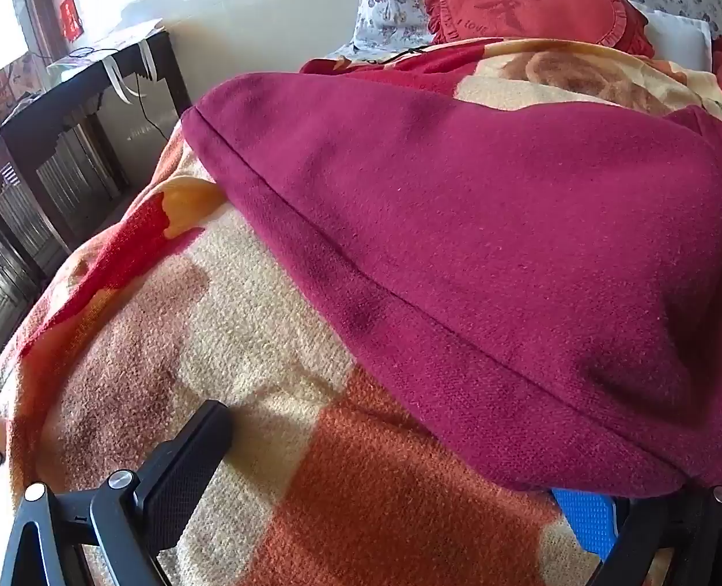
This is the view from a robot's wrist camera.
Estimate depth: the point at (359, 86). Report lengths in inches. Around 7.6 inches.
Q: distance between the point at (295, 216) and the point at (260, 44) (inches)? Around 54.5 inches.
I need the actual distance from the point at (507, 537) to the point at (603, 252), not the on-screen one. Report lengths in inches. Around 3.1 inches.
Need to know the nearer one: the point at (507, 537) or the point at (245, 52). The point at (507, 537).
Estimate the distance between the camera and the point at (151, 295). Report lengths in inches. Around 5.2 inches.
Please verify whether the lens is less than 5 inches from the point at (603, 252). Yes.
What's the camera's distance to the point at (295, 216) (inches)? Around 5.8 inches.
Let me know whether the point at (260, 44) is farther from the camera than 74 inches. No.
